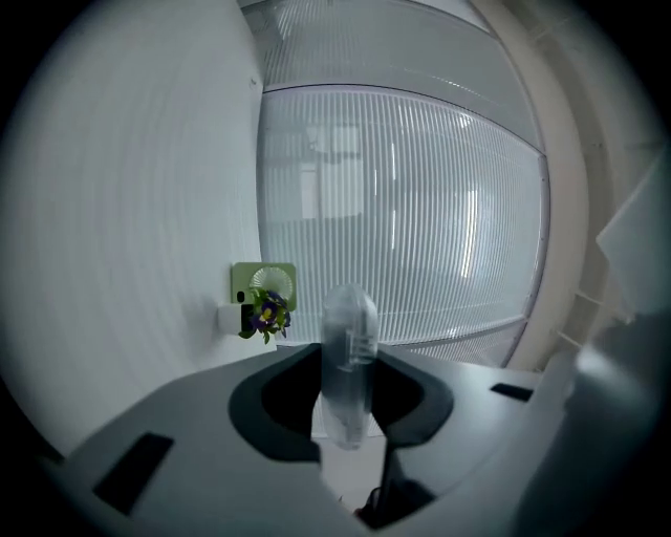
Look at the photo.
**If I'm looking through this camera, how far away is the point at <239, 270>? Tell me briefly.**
The point at <239, 270> appears at a camera distance of 0.366 m.

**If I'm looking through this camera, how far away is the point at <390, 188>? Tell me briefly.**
The point at <390, 188> appears at a camera distance of 0.470 m.

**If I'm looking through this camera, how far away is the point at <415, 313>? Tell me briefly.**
The point at <415, 313> appears at a camera distance of 0.599 m.

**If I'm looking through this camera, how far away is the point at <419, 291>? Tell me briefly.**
The point at <419, 291> appears at a camera distance of 0.571 m.

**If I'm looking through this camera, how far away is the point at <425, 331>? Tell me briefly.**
The point at <425, 331> appears at a camera distance of 0.626 m.

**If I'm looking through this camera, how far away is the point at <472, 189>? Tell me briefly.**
The point at <472, 189> appears at a camera distance of 0.454 m.

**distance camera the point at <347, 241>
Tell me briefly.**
Seen from the camera, the point at <347, 241> lies at a depth of 0.523 m.

